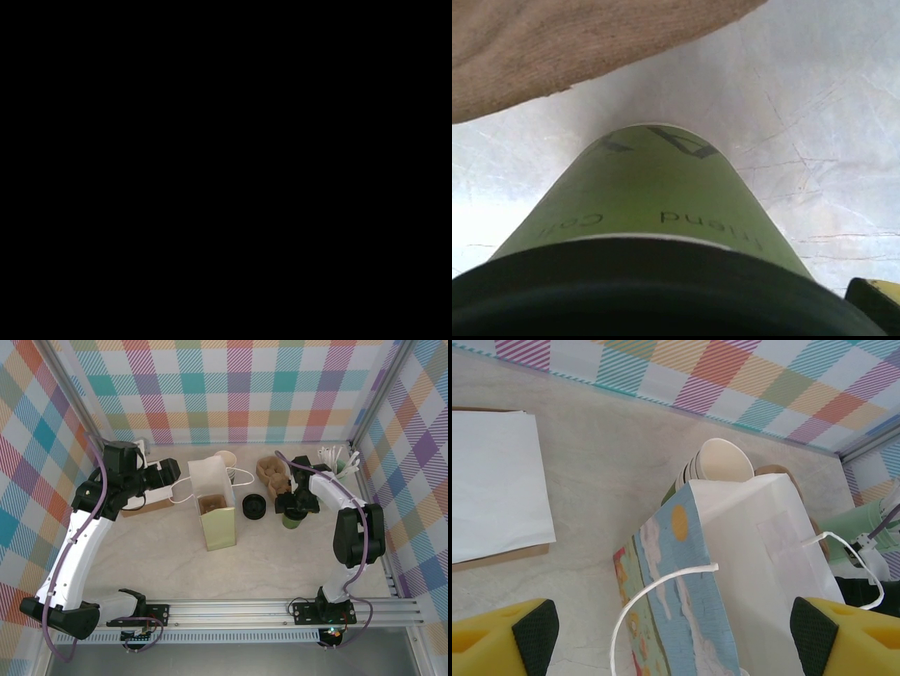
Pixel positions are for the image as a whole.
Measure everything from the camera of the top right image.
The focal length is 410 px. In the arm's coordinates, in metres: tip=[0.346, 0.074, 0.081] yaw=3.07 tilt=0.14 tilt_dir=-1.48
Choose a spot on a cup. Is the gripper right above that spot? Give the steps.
Cup: at (646, 195)
Going straight down, the gripper lands at: (648, 183)
Error right in the image ≈ 0.001 m
Error up in the image ≈ 0.029 m (measured parallel to the ground, though from here the point appears below the landing spot)
Image right, in the arm's axes = (cos(yaw), sin(yaw)) = (cos(3.07), sin(3.07)) = (-0.997, 0.072)
Image up, in the arm's axes = (-sin(yaw), cos(yaw)) = (-0.072, -0.997)
Move = error right * image right + error up * image up = 0.001 * (-0.997, 0.072) + 0.029 * (-0.072, -0.997) = (-0.003, -0.029) m
Goal = tip + move = (0.346, 0.074) + (-0.003, -0.029) = (0.343, 0.045) m
Length of the move = sqrt((-0.003)^2 + (-0.029)^2) = 0.029 m
Lined up (within 0.02 m)? 0.029 >= 0.02, so no
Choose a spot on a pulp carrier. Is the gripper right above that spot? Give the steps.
Pulp carrier: at (551, 2)
Going straight down, the gripper lands at: (648, 183)
Error right in the image ≈ -0.011 m
Error up in the image ≈ 0.064 m
Image right, in the arm's axes = (cos(yaw), sin(yaw)) = (cos(3.07), sin(3.07)) = (-0.997, 0.072)
Image up, in the arm's axes = (-sin(yaw), cos(yaw)) = (-0.072, -0.997)
Move = error right * image right + error up * image up = -0.011 * (-0.997, 0.072) + 0.064 * (-0.072, -0.997) = (0.006, -0.065) m
Goal = tip + move = (0.346, 0.074) + (0.006, -0.065) = (0.352, 0.009) m
Length of the move = sqrt(0.006^2 + (-0.065)^2) = 0.065 m
Lined up (within 0.02 m)? 0.065 >= 0.02, so no
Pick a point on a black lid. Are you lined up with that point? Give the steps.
Black lid: at (624, 278)
Going straight down, the gripper lands at: (648, 183)
Error right in the image ≈ -0.001 m
Error up in the image ≈ 0.035 m (measured parallel to the ground, though from here the point appears below the landing spot)
Image right, in the arm's axes = (cos(yaw), sin(yaw)) = (cos(3.07), sin(3.07)) = (-0.997, 0.072)
Image up, in the arm's axes = (-sin(yaw), cos(yaw)) = (-0.072, -0.997)
Move = error right * image right + error up * image up = -0.001 * (-0.997, 0.072) + 0.035 * (-0.072, -0.997) = (-0.002, -0.035) m
Goal = tip + move = (0.346, 0.074) + (-0.002, -0.035) = (0.344, 0.039) m
Length of the move = sqrt((-0.002)^2 + (-0.035)^2) = 0.035 m
Lined up (within 0.02 m)? 0.035 >= 0.02, so no
